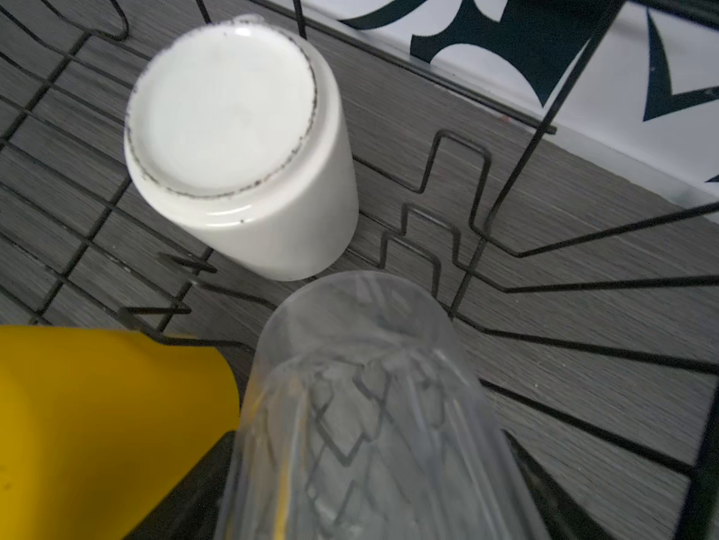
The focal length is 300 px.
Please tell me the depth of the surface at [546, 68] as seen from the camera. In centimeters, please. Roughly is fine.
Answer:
21 centimeters
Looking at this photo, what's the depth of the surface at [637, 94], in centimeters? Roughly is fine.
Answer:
20 centimeters
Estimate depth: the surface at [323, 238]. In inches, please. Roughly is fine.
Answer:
6 inches
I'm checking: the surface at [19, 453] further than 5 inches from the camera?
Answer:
No
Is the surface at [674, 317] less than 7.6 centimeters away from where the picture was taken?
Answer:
No
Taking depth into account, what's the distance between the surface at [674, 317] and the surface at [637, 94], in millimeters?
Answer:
139 millimeters
